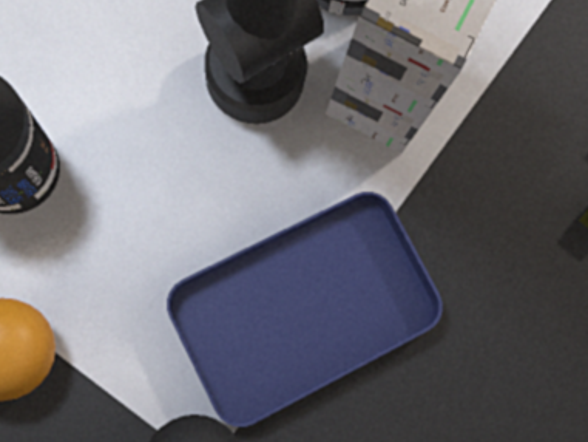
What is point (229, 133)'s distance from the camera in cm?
63.5

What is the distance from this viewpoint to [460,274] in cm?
62.7

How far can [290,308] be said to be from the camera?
2.000ft

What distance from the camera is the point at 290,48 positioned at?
21.20 inches

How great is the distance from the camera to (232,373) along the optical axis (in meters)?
0.597

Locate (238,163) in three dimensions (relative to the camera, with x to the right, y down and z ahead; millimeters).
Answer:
(-41, -43, 631)

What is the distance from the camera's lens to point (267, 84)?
0.601m

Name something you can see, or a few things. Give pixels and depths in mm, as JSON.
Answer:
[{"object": "tray", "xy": [303, 308], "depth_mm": 610}]

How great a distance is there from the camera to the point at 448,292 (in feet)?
2.047

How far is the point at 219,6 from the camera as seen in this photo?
1.694ft
